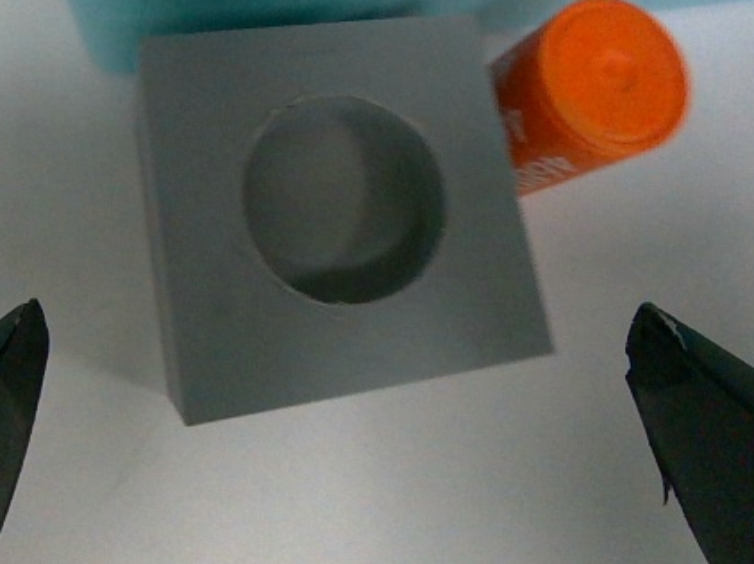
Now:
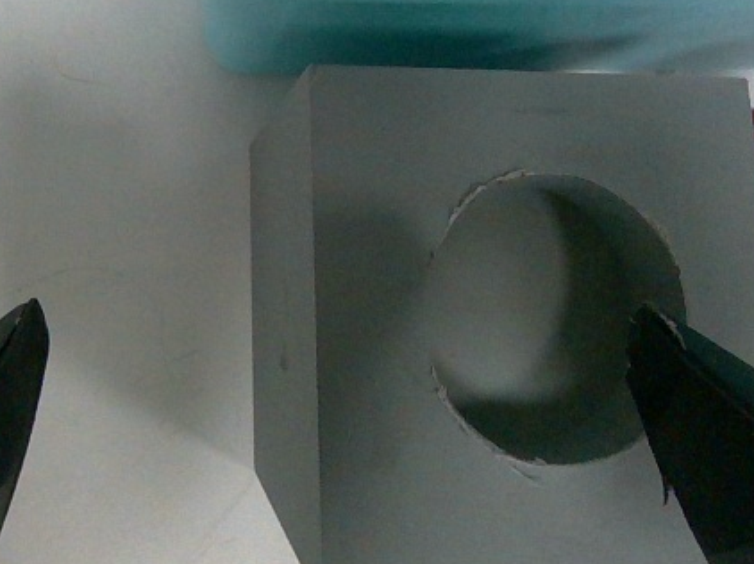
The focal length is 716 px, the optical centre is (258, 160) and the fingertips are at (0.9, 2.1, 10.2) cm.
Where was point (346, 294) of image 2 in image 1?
[181, 202]
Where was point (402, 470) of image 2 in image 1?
[238, 320]
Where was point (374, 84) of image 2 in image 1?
[188, 47]
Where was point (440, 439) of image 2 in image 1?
[263, 294]
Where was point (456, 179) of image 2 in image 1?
[257, 107]
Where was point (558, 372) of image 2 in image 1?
[366, 247]
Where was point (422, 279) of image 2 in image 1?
[238, 183]
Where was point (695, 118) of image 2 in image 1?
[438, 45]
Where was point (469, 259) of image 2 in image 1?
[283, 170]
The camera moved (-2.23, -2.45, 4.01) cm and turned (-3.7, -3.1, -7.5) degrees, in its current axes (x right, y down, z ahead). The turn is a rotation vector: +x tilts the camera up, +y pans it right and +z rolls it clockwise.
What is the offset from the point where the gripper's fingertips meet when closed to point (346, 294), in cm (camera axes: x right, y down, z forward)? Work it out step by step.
Match in image 1: (181, 202)
Lens distortion: small
Without the rotation = (181, 202) rotated by (3.7, 3.1, 7.5) degrees = (218, 148)
Shift in y = 148 − 294 = -146 px
Pixels from centre = 148 − 160 = -12 px
Depth = (focal length × move down − pixels from centre × move ahead) / shift = (716 × (-2.45) − (-12) × 4.01) / (-146) = (-1754.2 − (-48.12)) / (-146) = -1706.08 / (-146) = 11.7 cm
Right of the camera = (x − centre x) × depth / focal length = (346 − 258) × 11.7 / 716 = 1.4 cm
Down from the camera = (y − centre y) × depth / focal length = (294 − 160) × 11.7 / 716 = 2.2 cm
From the fingertips = (right, down, depth) − fingertips = (1.4, 2.2, 11.7) − (0.9, 2.1, 10.2) = (0.5, 0.1, 1.5) cm
Would closing now pinch that exact spot? maybe
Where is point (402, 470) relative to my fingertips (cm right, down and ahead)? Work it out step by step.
Match in image 1: (238, 320)
Lens distortion: small
Without the rotation = (238, 320) rotated by (3.7, 3.1, 7.5) degrees = (259, 271)
Shift in y = 271 − 470 = -199 px
Pixels from centre = 271 − 160 = 111 px
Depth = (focal length × move down − pixels from centre × move ahead) / shift = (716 × (-2.45) − 111 × 4.01) / (-199) = (-1754.2 − 445.11) / (-199) = -2199.31 / (-199) = 11.1 cm
Right of the camera = (x − centre x) × depth / focal length = (402 − 258) × 11.1 / 716 = 2.2 cm
Down from the camera = (y − centre y) × depth / focal length = (470 − 160) × 11.1 / 716 = 4.8 cm
From the fingertips = (right, down, depth) − fingertips = (2.2, 4.8, 11.1) − (0.9, 2.1, 10.2) = (1.3, 2.7, 0.9) cm
Would closing now pinch that exact spot? no
